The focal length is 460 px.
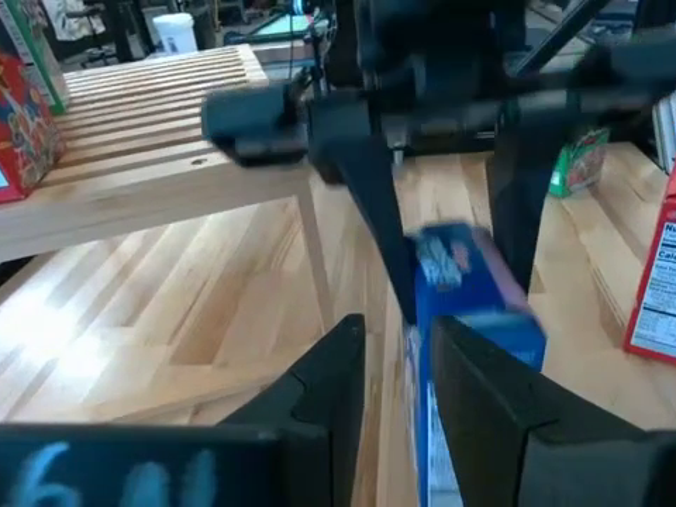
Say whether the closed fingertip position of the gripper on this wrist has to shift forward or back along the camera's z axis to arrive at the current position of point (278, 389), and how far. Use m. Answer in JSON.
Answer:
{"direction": "back", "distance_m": 0.041}

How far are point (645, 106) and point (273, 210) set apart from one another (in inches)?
16.62

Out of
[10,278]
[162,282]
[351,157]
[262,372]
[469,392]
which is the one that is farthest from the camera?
[10,278]

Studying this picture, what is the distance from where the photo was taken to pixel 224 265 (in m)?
0.47

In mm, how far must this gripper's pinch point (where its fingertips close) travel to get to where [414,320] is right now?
61

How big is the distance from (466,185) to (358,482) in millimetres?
379

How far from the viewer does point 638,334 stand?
0.954ft

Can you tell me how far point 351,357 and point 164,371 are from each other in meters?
0.32

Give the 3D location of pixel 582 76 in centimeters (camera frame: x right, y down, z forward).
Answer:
(9.3, -6.7, 16.8)

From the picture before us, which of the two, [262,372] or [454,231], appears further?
[262,372]

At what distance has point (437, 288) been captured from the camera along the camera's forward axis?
151 mm

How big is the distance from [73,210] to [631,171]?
0.55 m

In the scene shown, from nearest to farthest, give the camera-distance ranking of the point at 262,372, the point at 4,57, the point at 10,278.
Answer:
the point at 4,57 → the point at 262,372 → the point at 10,278

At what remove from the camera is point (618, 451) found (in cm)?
4.0

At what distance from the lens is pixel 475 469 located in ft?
0.24

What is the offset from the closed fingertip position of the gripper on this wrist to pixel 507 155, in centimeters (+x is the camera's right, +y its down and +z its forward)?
(4.8, -5.7, 6.1)

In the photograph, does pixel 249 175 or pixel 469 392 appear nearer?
pixel 469 392

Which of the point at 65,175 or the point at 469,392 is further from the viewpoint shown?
the point at 65,175

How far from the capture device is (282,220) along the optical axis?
20.66 inches

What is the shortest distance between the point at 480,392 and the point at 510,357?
1.2 centimetres

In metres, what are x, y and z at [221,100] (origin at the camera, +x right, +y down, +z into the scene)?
(-0.041, -0.054, 0.163)

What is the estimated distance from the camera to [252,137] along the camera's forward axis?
17.4 cm

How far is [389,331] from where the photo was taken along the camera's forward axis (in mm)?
356

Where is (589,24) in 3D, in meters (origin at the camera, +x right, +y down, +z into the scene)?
(0.303, -0.276, 0.532)

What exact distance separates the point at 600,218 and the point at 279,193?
0.35m

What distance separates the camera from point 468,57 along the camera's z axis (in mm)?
163

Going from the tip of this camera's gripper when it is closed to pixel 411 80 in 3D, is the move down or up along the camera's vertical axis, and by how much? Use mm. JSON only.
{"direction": "up", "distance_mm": 84}
